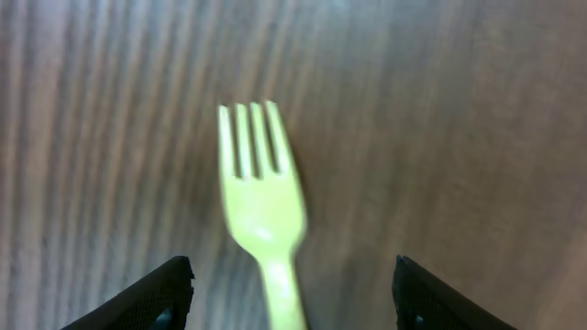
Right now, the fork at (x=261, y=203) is 24 mm from the gripper tips.
